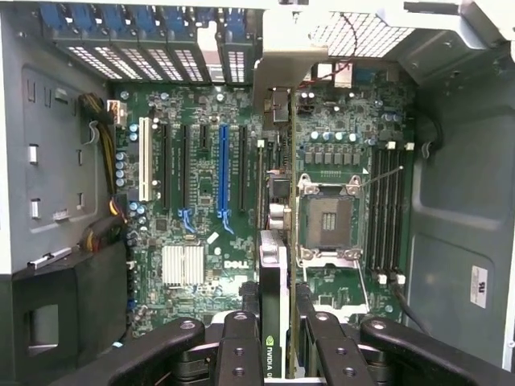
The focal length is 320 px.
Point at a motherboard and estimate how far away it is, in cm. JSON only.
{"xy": [203, 176], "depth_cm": 34.1}
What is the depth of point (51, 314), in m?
0.220
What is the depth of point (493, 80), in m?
0.227
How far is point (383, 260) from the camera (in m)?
0.352
